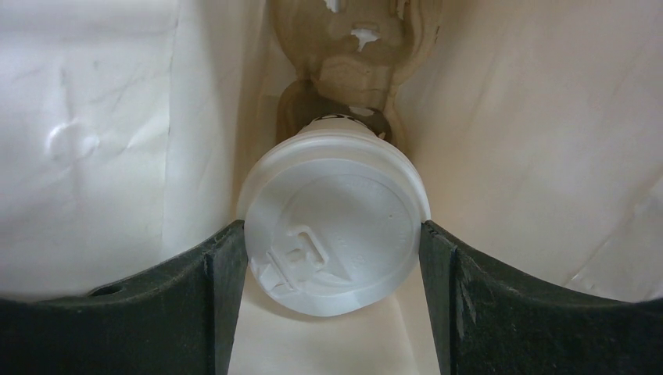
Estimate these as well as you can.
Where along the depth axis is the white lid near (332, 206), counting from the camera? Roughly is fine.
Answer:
Close to 6 inches.
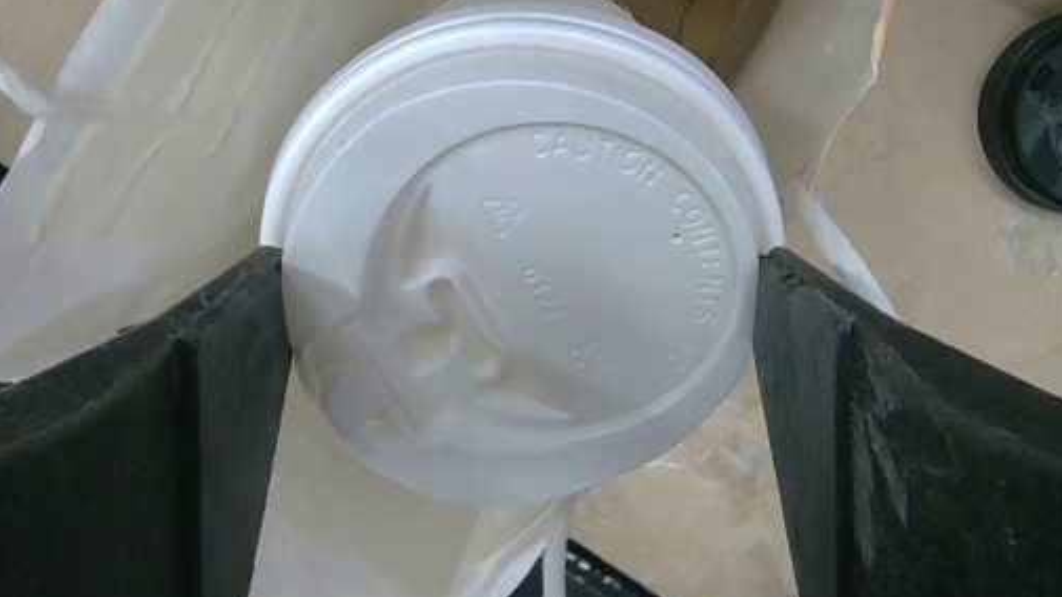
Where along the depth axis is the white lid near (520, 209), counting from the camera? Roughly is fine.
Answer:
Close to 6 inches.
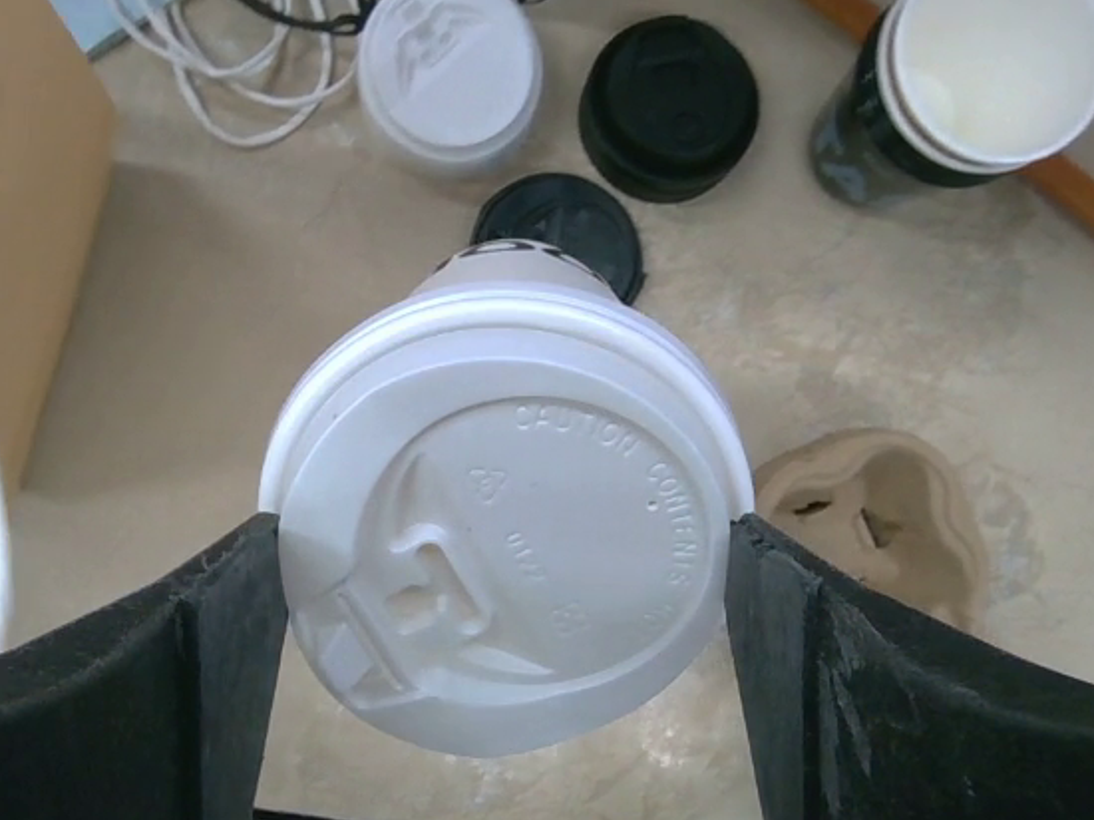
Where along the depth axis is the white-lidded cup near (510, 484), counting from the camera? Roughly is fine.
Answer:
Close to 6 inches.
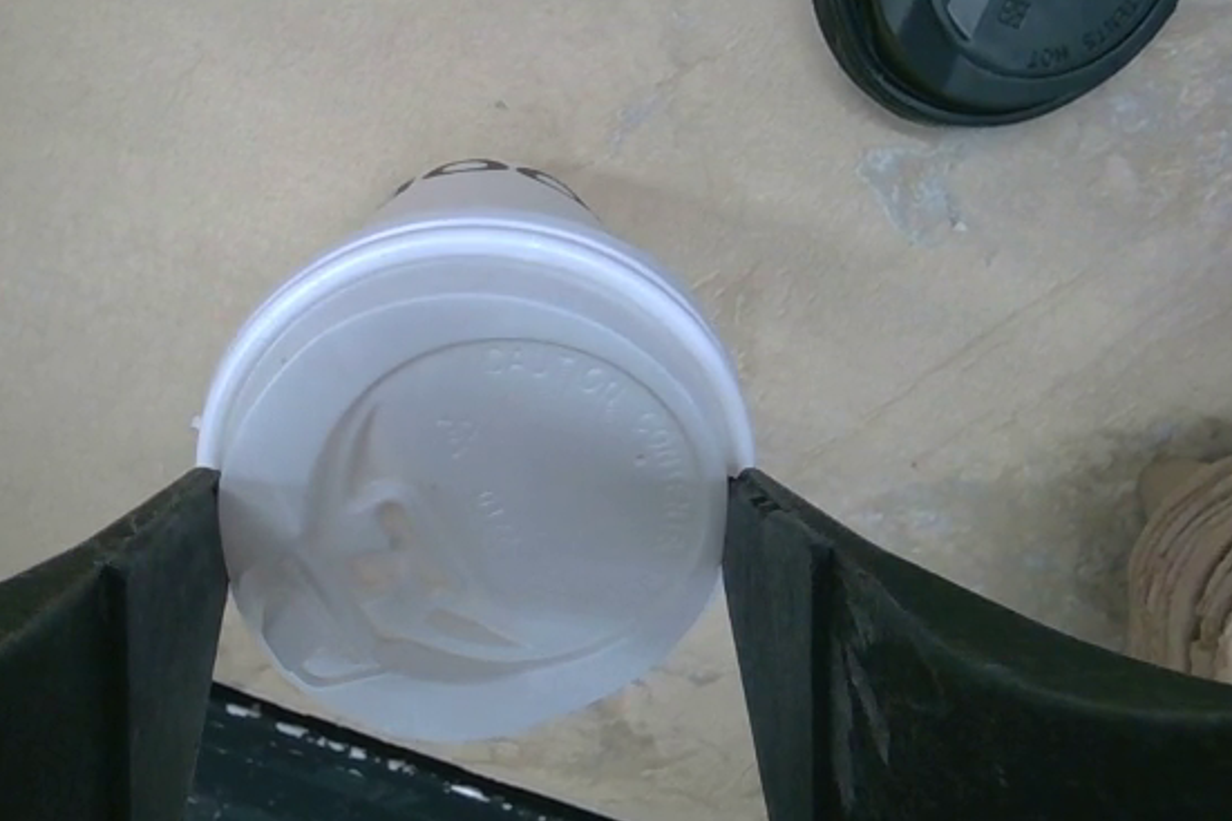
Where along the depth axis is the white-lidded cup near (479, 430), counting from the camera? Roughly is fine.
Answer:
Close to 6 inches.
